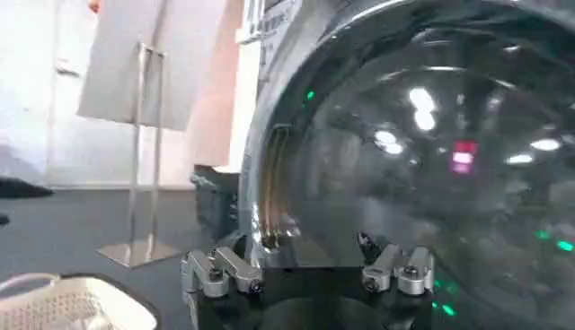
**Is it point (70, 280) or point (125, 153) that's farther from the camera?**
Point (125, 153)

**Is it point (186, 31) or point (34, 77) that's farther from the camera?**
Point (34, 77)

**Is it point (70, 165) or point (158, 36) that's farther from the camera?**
Point (70, 165)

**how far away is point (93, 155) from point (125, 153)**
About 0.9 ft

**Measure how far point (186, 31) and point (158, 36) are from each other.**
About 0.5 ft

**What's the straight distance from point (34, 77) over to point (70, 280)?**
About 8.9 ft

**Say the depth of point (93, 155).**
About 9.5 ft

